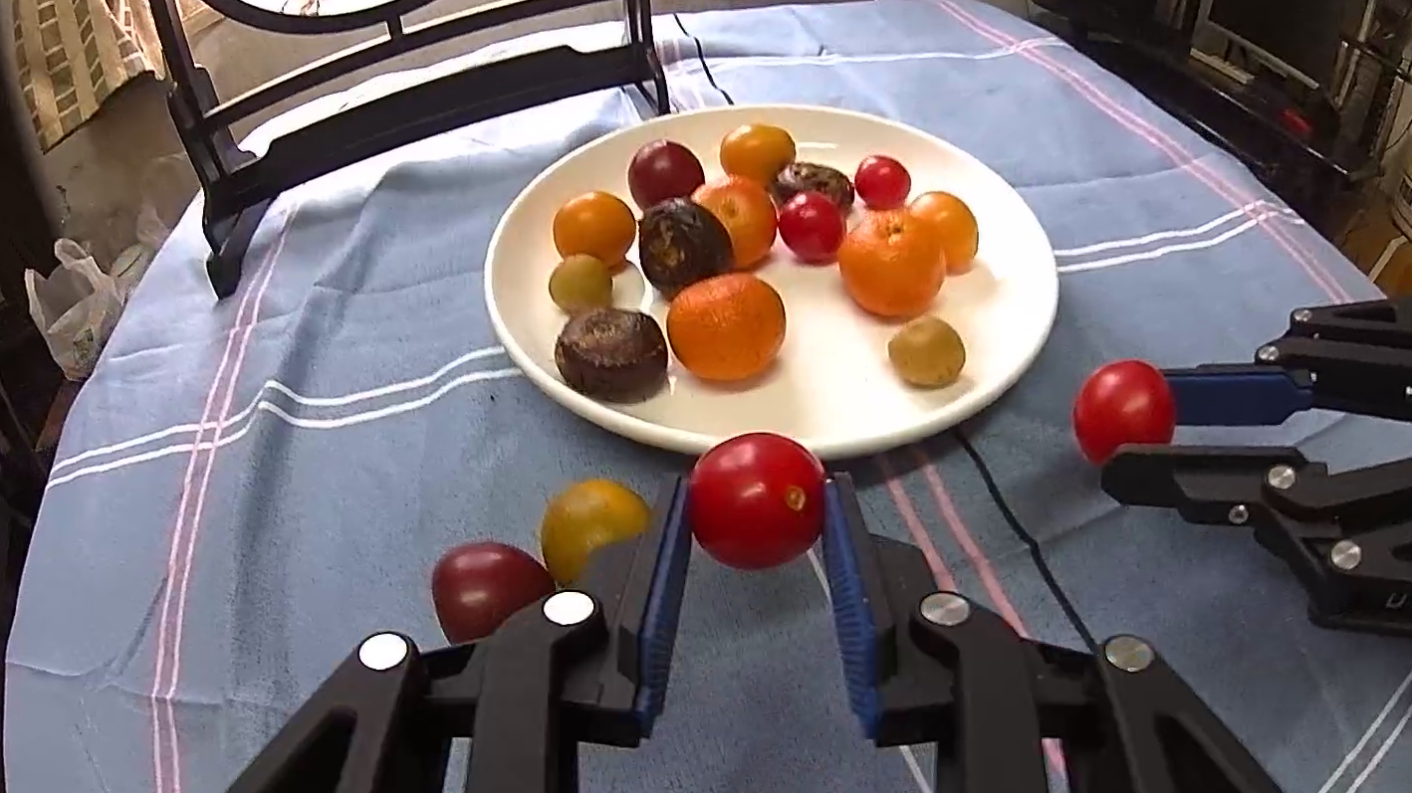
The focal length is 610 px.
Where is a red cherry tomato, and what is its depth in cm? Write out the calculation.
Location: (756, 500)
Edges: (757, 433), (757, 570)
Span in the image = 570 − 433 = 137 px
Real span ≈ 2.8 cm
Distance from the camera = focal length × real span / span in the image = 610 × 2.8 / 137 = 12.5 cm
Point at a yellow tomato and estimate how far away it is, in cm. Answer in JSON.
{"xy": [589, 525], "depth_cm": 16.9}
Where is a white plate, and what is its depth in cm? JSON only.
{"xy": [1003, 326], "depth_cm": 24.4}
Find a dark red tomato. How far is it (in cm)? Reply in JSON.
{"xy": [485, 585], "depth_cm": 15.3}
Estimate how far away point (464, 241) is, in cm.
32.9
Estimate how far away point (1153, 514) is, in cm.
19.2
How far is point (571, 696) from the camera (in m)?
0.07
